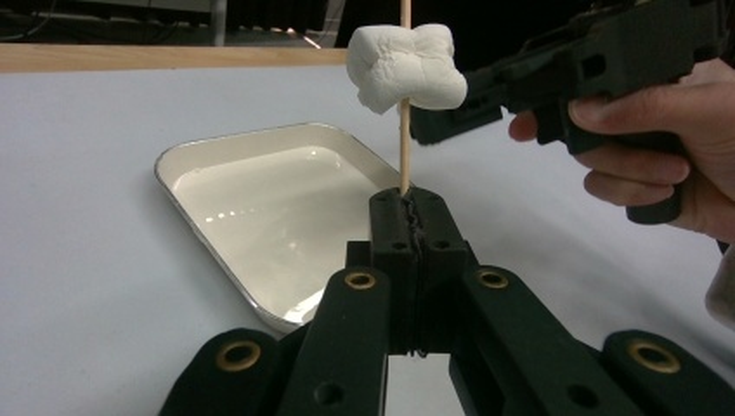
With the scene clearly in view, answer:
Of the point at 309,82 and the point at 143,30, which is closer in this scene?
the point at 309,82

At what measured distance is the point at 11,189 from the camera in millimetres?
196

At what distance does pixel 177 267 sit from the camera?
0.190 meters

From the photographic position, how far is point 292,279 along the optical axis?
0.666ft

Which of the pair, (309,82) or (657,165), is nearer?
(657,165)

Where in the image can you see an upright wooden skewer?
(403,148)

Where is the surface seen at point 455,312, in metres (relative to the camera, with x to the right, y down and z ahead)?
(0.019, 0.022, 0.080)

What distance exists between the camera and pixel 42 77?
0.276 m

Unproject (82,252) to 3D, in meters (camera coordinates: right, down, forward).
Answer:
(-0.138, 0.021, 0.181)

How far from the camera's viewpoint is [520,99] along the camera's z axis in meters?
0.160

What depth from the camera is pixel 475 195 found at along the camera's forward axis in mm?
335

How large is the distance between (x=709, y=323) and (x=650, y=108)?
0.767 ft

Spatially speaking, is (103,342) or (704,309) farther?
(704,309)

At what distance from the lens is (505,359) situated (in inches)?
2.25

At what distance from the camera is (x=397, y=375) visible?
0.181m

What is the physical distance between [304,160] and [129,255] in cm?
14.0

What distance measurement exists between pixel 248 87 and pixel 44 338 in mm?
270

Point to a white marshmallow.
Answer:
(404, 66)

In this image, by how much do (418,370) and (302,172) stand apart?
15.9 cm
